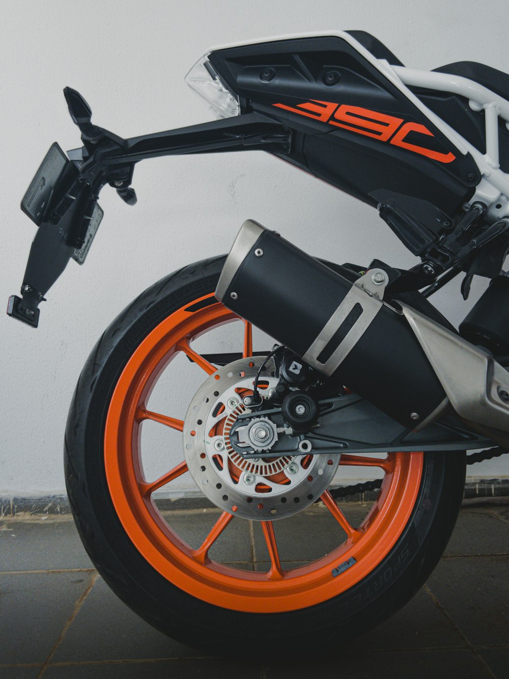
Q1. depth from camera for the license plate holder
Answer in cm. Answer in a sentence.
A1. The distance between the lens and the license plate holder is 109 centimeters.

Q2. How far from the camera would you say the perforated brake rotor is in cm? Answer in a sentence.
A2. The camera depth at the perforated brake rotor is 115 centimeters.

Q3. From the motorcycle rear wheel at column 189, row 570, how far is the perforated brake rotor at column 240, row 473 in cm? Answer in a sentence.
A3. The perforated brake rotor at column 240, row 473 lies at a distance from the motorcycle rear wheel at column 189, row 570 of about 17 centimeters.

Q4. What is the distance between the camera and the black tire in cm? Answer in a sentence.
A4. Looking through the camera, the black tire is about 112 centimeters away.

